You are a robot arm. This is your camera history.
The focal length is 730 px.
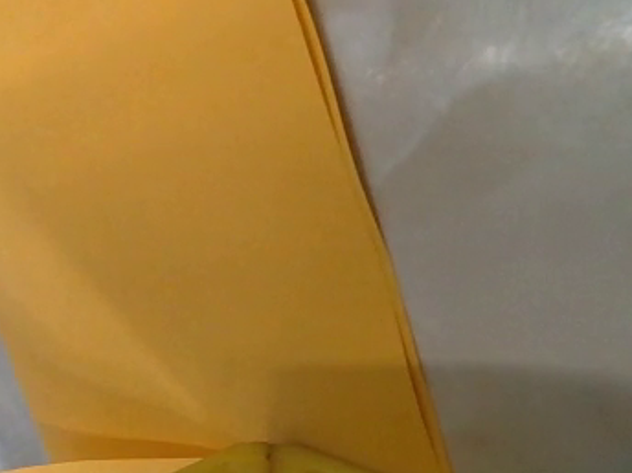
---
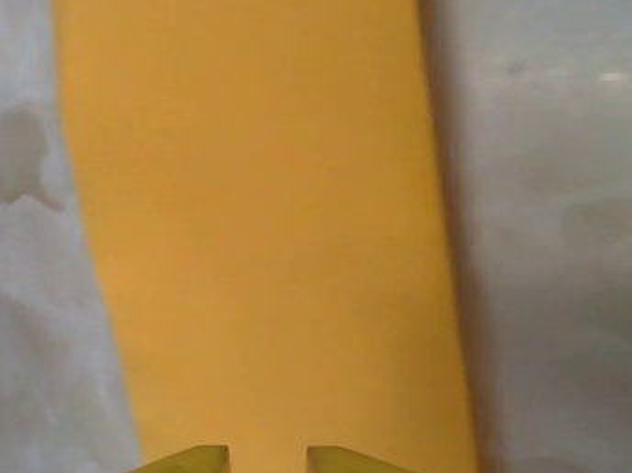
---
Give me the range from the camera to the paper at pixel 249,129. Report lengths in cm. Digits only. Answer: 13.4
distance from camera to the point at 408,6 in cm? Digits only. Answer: 10.9
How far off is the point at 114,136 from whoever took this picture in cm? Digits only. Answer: 15.9
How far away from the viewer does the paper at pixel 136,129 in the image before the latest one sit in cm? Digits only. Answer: 9.2
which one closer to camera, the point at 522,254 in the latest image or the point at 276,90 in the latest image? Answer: point at 522,254 in the latest image
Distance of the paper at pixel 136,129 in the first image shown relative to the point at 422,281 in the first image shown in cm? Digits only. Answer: 4.4
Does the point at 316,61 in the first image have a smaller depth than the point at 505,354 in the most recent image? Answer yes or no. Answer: yes
